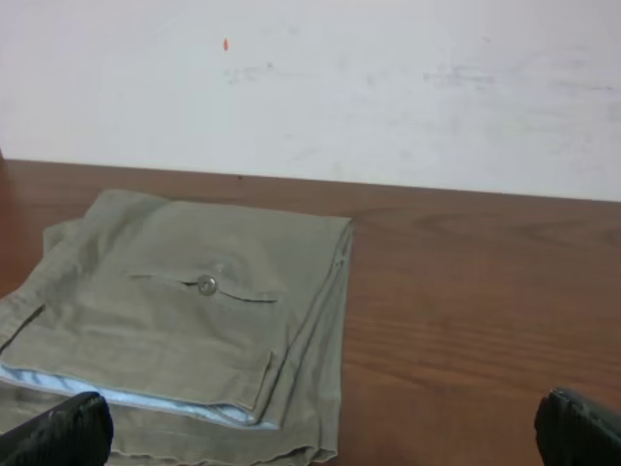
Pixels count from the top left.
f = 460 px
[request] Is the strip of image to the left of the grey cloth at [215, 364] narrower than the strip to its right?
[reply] yes
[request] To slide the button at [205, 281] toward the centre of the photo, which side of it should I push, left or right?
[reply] left
